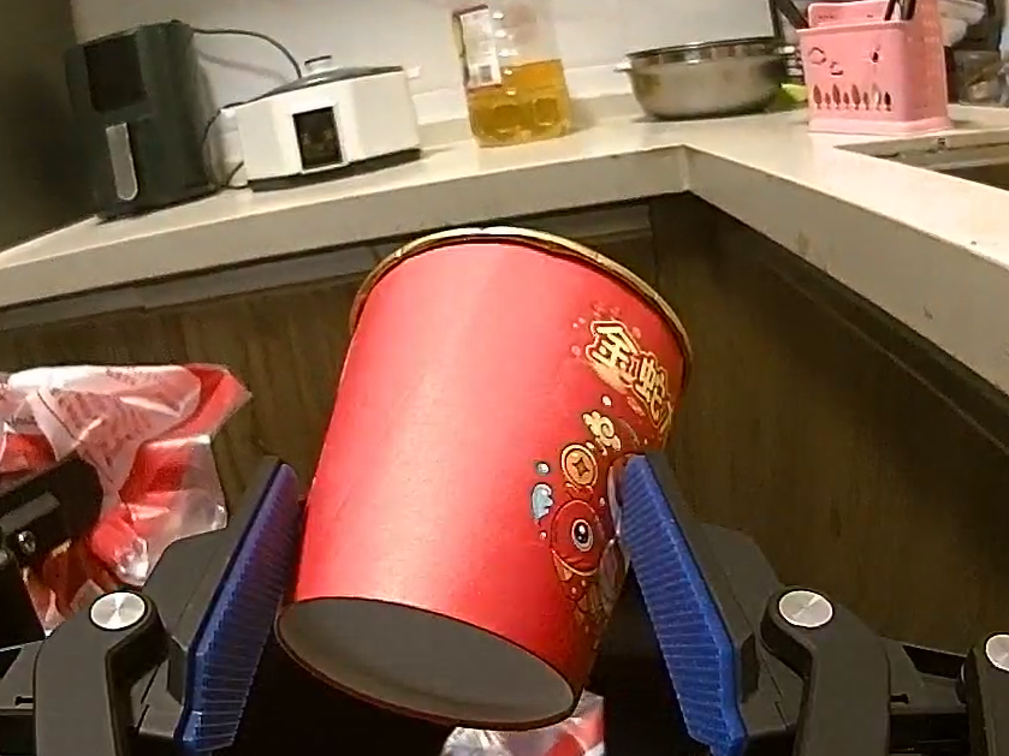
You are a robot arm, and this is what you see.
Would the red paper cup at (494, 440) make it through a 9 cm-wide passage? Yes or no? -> Yes.
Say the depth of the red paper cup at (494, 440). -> Roughly 11.2 cm.
